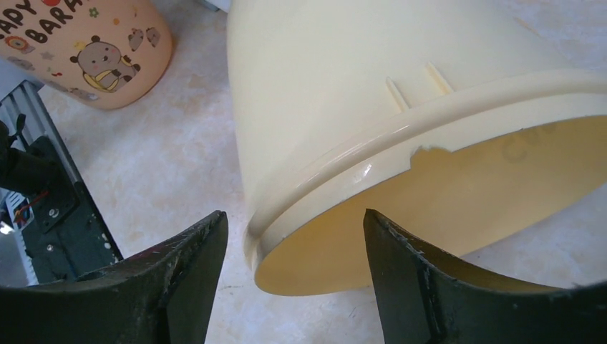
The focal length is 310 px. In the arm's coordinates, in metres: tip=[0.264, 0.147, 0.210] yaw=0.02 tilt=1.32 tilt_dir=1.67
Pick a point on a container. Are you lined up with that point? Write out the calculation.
Container: at (418, 115)
Where the gripper would land, going straight down: (295, 216)
Offset right in the image ≈ 0.055 m
Offset up in the image ≈ 0.012 m
Image right, in the arm's axes = (cos(yaw), sin(yaw)) = (cos(0.02), sin(0.02)) = (1.000, 0.020)
Image up, in the arm's axes = (-sin(yaw), cos(yaw)) = (-0.020, 1.000)
Move = offset right × image right + offset up × image up = 0.055 × (1.000, 0.020) + 0.012 × (-0.020, 1.000) = (0.055, 0.013) m
Goal = tip + move = (0.264, 0.147) + (0.055, 0.013) = (0.319, 0.160) m
Distance to move = √(0.055² + 0.013²) = 0.057 m
Lined up (within 0.02 m)? 0.057 ≥ 0.02, so no
